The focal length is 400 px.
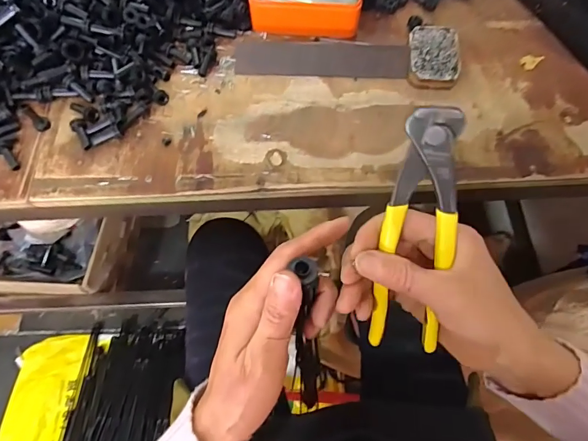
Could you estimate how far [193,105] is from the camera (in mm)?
493

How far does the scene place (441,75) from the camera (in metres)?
0.49

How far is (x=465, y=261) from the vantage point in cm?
24.7

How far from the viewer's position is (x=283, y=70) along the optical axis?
51.3 centimetres

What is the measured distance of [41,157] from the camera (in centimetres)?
46.2

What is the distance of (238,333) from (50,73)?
438 mm

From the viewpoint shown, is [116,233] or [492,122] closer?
[492,122]

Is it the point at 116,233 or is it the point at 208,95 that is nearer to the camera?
the point at 208,95

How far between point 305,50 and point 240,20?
0.342ft

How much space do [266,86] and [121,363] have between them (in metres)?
0.88

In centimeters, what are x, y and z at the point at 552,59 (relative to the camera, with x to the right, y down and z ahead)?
(32.7, -20.3, 50.3)

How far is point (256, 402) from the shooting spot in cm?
23.6

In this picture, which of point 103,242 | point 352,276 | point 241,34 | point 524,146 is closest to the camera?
point 352,276

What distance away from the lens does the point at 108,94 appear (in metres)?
0.48

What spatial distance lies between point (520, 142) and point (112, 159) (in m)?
0.47

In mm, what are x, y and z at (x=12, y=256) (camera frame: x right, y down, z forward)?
(-691, 89, 982)

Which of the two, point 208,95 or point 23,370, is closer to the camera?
point 208,95

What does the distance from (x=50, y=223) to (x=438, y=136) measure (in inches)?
41.04

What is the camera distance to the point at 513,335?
0.770 ft

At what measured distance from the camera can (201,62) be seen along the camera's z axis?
51.1cm

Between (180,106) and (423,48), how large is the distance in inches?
12.17

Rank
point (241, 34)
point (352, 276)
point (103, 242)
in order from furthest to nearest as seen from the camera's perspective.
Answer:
point (103, 242), point (241, 34), point (352, 276)

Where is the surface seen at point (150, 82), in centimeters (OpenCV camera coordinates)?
(-17.7, -16.9, 49.1)
